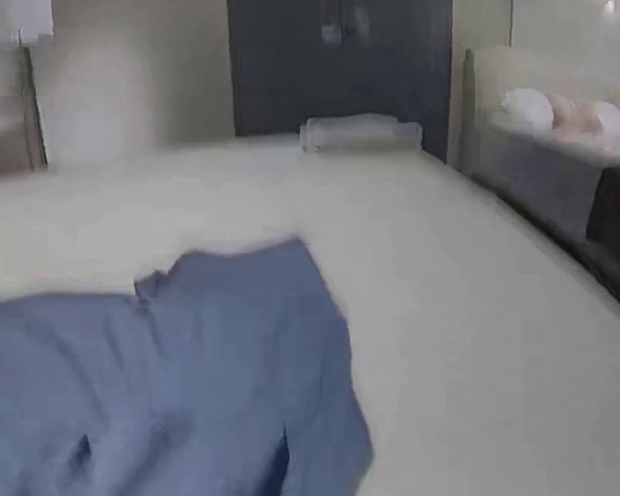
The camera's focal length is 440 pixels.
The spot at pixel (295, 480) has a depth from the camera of 235 millimetres.
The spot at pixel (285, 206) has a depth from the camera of 725 millimetres.
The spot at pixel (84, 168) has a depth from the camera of 1244 millimetres.
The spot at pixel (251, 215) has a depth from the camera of 686 millimetres.
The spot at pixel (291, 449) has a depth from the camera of 257 millimetres.
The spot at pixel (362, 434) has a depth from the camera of 271 millimetres.
